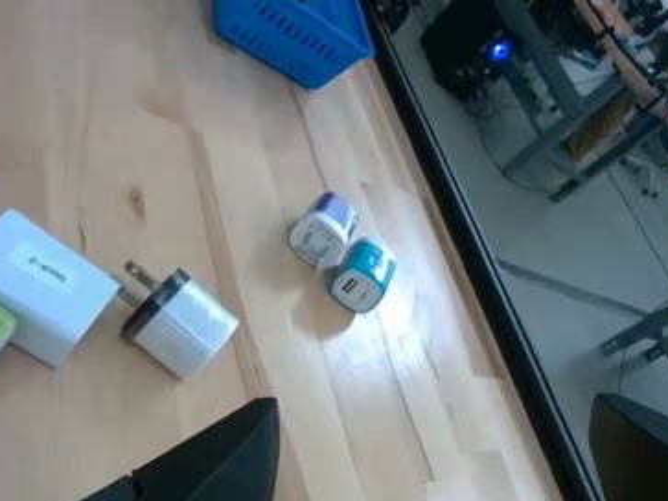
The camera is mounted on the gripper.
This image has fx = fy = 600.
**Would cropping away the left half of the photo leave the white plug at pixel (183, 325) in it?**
no

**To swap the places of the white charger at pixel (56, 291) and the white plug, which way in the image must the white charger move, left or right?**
right

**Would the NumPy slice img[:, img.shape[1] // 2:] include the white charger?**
no

